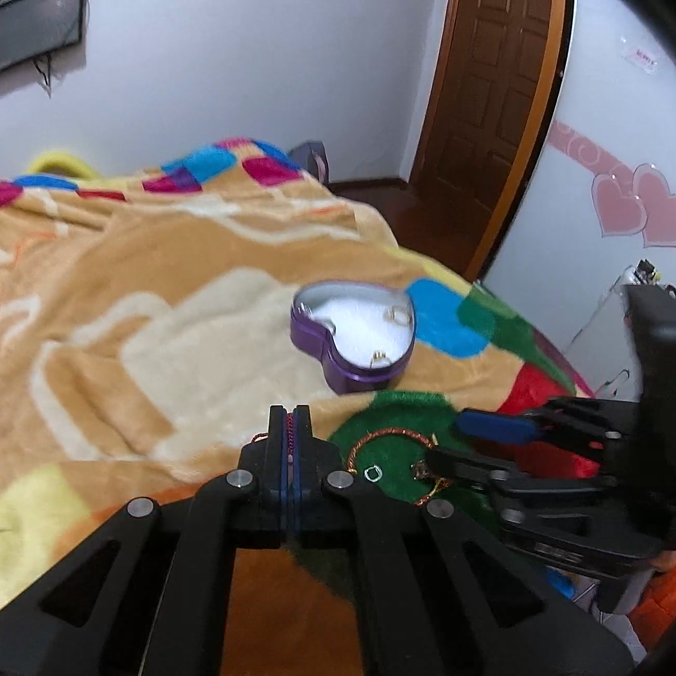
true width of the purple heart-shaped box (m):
0.094
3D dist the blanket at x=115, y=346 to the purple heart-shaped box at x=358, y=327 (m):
0.195
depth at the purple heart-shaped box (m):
0.245
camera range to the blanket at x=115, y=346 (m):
0.230
